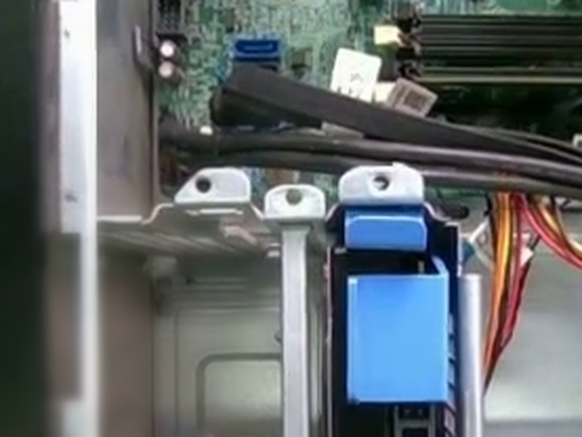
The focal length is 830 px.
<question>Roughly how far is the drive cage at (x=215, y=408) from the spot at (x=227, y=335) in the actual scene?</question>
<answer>2.9 centimeters</answer>
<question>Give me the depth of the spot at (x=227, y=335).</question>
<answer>32.2 centimeters</answer>
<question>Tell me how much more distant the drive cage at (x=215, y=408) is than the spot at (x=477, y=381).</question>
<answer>14.4 centimeters</answer>
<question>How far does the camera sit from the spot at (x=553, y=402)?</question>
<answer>31.3 centimeters</answer>
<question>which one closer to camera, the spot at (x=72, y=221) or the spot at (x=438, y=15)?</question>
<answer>the spot at (x=72, y=221)</answer>
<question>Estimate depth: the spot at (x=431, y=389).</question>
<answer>16.5 centimeters</answer>
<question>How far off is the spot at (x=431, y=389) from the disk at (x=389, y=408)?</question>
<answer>1.0 centimeters</answer>
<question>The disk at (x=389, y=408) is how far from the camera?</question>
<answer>17.0 centimeters</answer>
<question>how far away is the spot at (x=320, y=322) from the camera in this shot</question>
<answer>17.8 centimeters</answer>
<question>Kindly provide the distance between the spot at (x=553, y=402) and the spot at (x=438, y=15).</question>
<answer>15.4 centimeters</answer>
